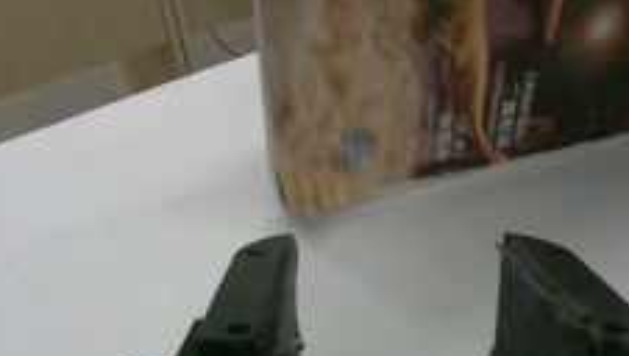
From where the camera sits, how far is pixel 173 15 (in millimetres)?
1534

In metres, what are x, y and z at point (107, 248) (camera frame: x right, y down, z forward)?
(-0.100, 0.035, 0.296)

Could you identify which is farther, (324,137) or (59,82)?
(59,82)

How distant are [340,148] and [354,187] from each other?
0.91 inches

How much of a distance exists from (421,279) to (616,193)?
11.1cm

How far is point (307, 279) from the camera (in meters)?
0.259

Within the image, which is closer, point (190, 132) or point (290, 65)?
point (290, 65)

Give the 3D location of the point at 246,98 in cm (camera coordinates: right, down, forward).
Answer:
(-4.7, -5.5, 43.9)

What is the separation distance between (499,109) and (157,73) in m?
1.510

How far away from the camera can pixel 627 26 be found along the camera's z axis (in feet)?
0.925

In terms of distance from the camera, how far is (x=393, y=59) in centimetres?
25.6

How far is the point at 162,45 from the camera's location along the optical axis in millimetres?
1589

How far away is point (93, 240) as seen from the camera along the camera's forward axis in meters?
0.303

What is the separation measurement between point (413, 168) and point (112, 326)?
15.2 centimetres

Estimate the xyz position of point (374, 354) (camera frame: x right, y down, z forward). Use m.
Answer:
(0.022, 0.065, 0.217)

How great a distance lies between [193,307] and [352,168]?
0.308ft

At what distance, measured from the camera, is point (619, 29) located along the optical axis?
28.1 cm

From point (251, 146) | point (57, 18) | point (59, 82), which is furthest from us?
point (59, 82)

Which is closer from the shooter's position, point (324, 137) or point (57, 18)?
point (324, 137)

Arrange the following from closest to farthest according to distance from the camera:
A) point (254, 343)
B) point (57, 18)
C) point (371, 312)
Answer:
1. point (254, 343)
2. point (371, 312)
3. point (57, 18)

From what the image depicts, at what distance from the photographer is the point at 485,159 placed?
11.96 inches

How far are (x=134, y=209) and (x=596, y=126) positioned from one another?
247mm

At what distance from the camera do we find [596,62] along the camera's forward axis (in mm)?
288
